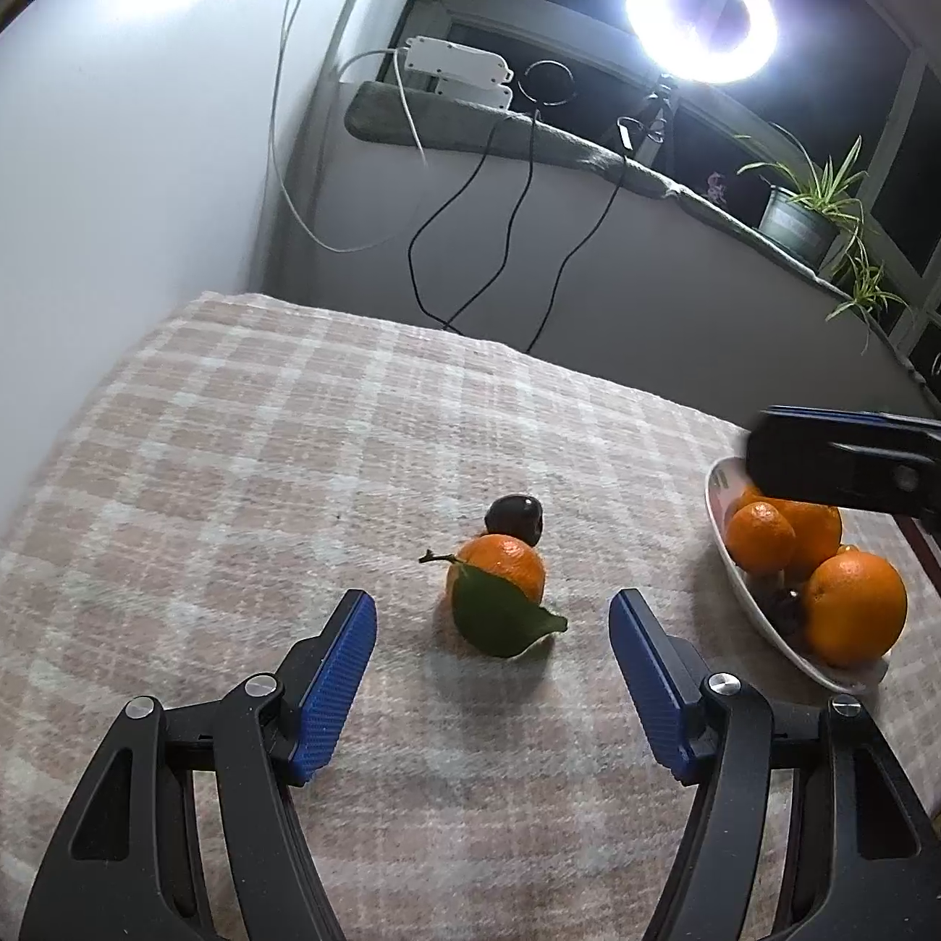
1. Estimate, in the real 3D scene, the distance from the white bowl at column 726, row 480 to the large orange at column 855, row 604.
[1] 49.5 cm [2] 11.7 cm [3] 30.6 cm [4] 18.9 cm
[2]
